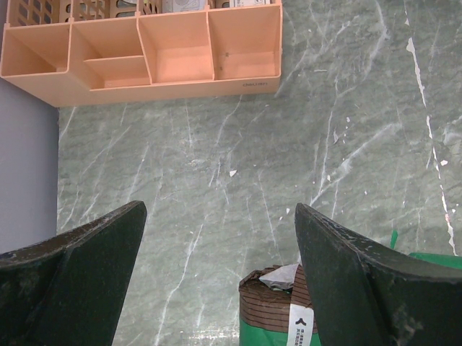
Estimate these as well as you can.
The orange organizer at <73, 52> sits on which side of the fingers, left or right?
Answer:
left
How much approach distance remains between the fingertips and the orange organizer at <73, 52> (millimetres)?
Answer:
235 millimetres
